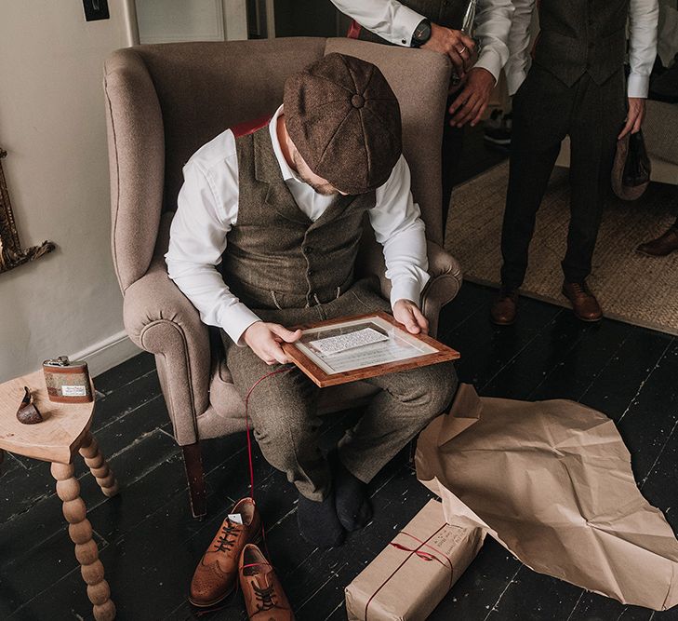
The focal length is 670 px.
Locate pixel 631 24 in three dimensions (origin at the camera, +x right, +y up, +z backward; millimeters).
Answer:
(907, 887, -2088)

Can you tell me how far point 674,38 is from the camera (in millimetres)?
3143

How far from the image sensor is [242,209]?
4.44ft

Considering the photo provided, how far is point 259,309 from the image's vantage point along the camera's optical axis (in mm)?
1491

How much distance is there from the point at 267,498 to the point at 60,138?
1.05 metres

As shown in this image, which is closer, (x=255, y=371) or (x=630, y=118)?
(x=255, y=371)

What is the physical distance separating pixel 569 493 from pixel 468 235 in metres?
1.60

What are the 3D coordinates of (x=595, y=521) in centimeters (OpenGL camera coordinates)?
(57, -47, -149)

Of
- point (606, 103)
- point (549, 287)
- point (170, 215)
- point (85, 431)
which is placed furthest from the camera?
point (549, 287)

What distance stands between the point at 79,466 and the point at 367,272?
0.88 meters

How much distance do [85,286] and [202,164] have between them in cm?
79

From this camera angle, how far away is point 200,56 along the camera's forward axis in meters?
1.60

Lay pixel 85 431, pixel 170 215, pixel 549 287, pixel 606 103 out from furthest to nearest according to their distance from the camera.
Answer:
pixel 549 287, pixel 606 103, pixel 170 215, pixel 85 431

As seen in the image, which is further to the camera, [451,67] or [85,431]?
[451,67]

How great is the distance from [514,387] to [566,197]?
1.65 m

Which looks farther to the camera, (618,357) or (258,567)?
(618,357)

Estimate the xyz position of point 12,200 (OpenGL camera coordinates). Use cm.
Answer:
(-82, 27, -168)

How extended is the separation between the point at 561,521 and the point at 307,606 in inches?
23.4

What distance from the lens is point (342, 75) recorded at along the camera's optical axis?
46.2 inches

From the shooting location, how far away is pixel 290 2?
13.6 feet

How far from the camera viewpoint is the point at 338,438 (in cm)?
179

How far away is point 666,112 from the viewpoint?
2900 mm

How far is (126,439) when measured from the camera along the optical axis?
5.84ft
